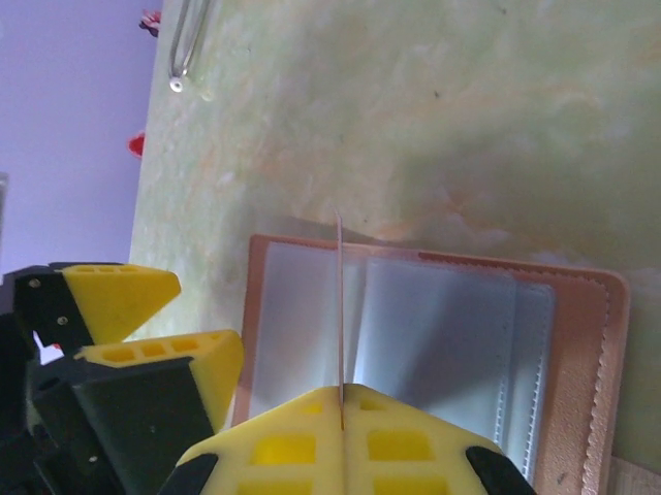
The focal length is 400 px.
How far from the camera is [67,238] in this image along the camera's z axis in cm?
55.8

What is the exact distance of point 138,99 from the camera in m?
0.58

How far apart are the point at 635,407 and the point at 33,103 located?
0.66m

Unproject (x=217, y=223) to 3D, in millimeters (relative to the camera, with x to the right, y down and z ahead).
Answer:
(-84, -18, 292)

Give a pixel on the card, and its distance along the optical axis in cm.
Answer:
(339, 309), 16.6 cm

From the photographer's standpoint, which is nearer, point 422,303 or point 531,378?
point 531,378

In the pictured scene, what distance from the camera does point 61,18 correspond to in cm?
51.5

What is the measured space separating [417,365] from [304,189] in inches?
4.18

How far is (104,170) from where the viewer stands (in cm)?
57.0

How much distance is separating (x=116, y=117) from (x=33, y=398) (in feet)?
1.79

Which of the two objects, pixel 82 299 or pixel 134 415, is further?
pixel 82 299

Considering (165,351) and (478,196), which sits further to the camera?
(165,351)

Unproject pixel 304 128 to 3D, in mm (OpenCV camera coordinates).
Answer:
(-15, -62, 207)

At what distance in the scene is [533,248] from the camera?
0.355ft

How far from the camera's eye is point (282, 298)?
8.27 inches

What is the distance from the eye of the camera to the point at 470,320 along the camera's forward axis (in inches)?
4.77

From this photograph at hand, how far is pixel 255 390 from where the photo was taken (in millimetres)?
225
